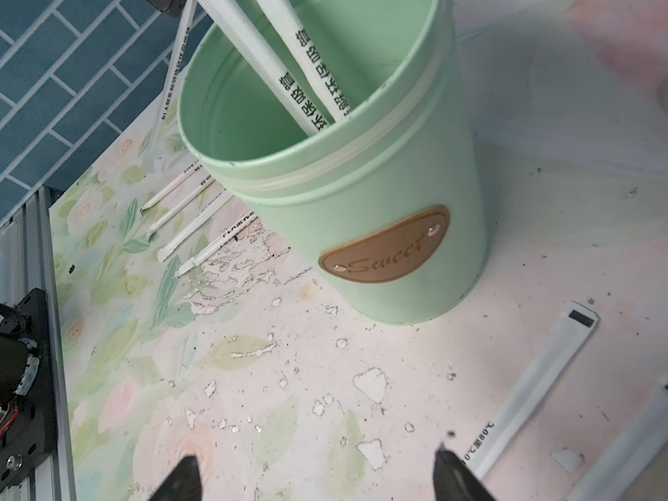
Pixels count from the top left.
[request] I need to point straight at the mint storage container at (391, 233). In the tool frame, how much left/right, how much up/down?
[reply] 0.033 metres to the right; 0.029 metres up
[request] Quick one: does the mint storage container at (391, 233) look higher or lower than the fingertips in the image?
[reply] higher
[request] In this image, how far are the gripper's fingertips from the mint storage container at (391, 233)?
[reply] 0.087 metres
